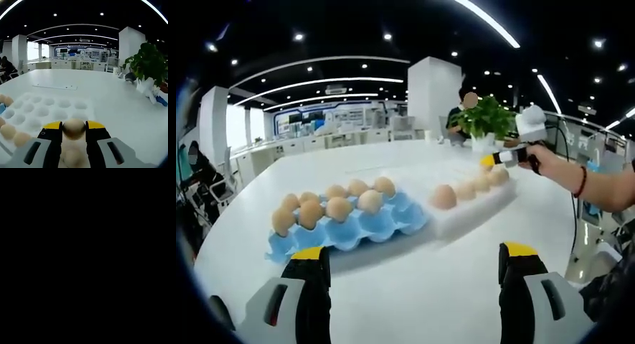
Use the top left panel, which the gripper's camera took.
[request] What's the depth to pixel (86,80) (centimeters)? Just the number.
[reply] 57.0
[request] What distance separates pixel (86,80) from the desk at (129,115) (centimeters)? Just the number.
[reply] 40.4
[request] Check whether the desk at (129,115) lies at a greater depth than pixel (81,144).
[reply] yes
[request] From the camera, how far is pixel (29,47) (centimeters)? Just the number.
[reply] 393.6
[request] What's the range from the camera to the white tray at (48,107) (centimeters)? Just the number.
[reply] 19.9
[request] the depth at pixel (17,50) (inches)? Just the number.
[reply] 96.5
